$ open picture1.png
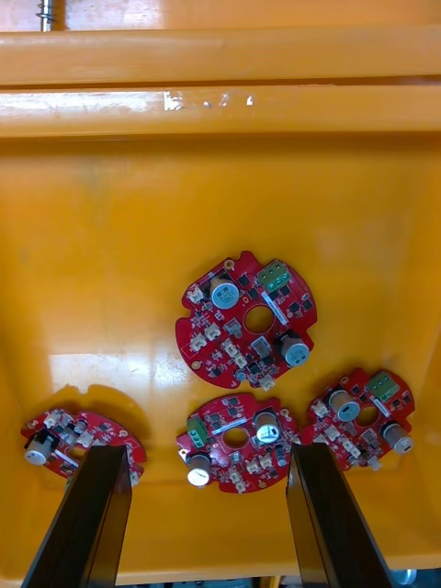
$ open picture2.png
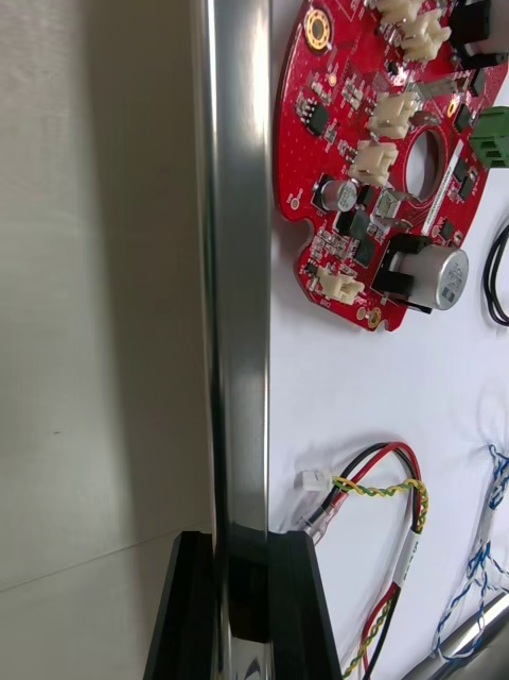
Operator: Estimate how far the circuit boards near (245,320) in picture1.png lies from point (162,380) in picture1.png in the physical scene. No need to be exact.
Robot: It's about 8 centimetres.
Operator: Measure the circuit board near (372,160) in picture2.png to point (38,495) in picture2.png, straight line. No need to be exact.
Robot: About 12 centimetres.
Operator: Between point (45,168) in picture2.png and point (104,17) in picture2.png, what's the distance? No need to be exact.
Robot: Roughly 3 centimetres in a straight line.
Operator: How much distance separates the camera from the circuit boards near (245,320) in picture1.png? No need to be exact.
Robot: Somewhere near 23 centimetres.
